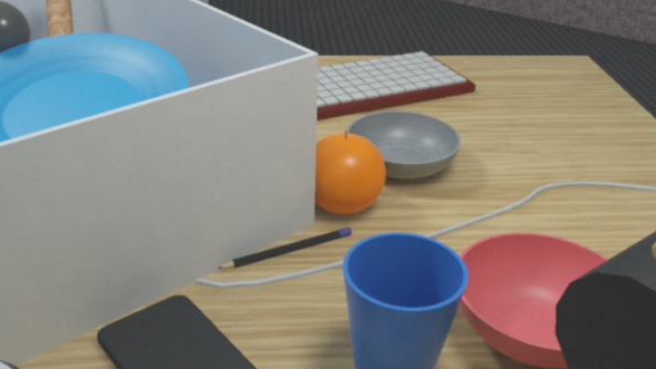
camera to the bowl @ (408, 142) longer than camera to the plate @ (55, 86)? yep
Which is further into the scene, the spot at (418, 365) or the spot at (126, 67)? the spot at (126, 67)
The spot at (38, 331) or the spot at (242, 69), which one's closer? the spot at (38, 331)
